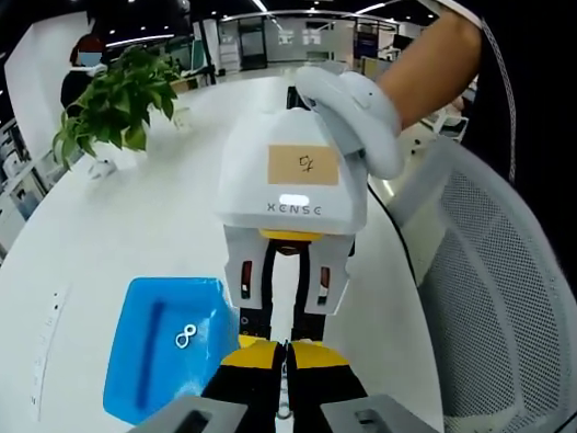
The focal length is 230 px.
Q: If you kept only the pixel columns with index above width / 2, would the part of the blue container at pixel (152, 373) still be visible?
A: no
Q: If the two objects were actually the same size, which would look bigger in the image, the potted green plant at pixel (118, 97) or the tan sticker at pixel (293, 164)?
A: the tan sticker
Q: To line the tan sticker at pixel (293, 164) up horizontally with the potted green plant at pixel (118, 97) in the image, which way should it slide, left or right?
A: left
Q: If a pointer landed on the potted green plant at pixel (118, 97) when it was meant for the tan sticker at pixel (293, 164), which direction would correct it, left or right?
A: right
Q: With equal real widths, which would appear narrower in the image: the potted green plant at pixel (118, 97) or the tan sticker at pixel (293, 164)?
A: the potted green plant
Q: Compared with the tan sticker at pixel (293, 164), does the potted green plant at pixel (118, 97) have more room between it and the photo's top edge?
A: no
